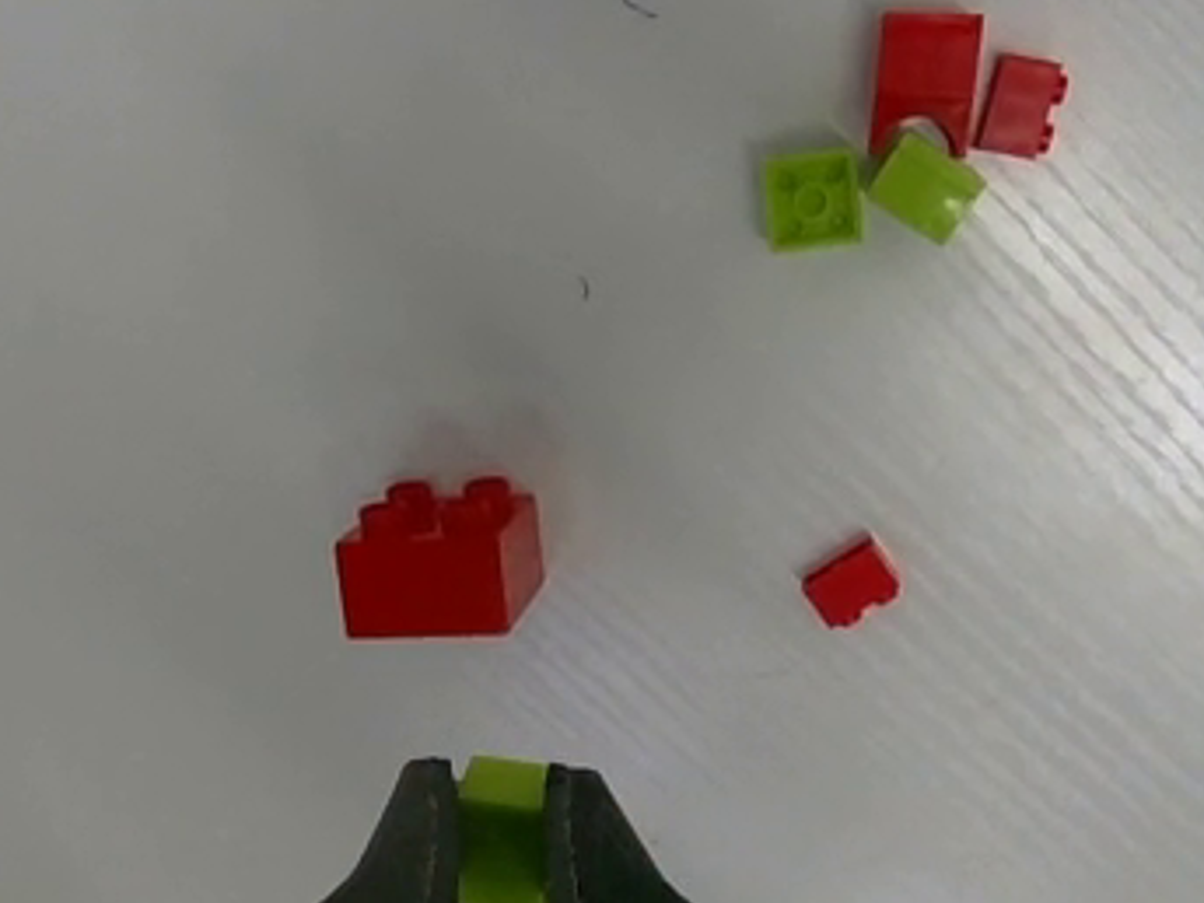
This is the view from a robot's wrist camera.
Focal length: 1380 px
Quick one: is the small lime lego at pixel (813,208) under 40 mm wide?
Answer: yep
